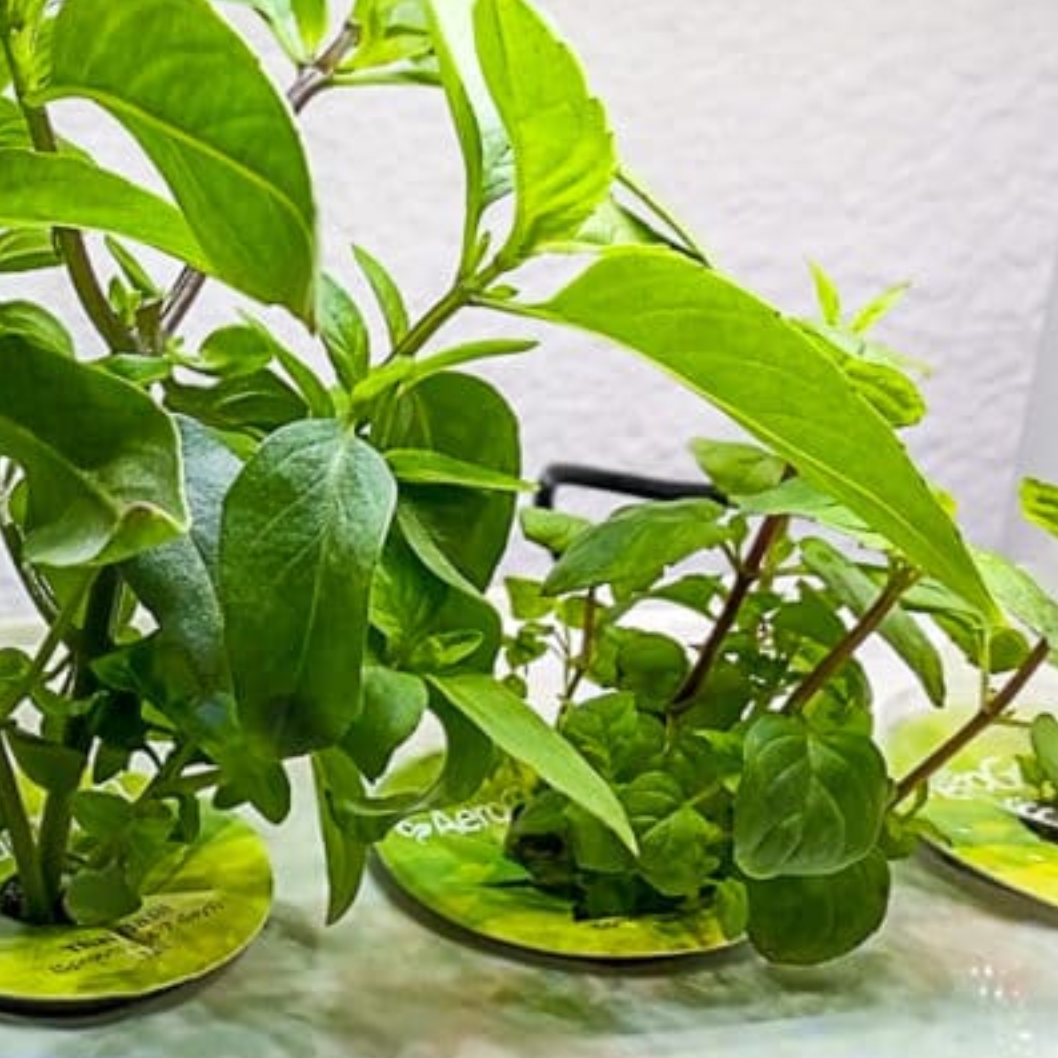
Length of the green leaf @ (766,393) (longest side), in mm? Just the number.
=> 62
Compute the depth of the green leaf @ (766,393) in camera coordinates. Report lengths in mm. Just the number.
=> 423
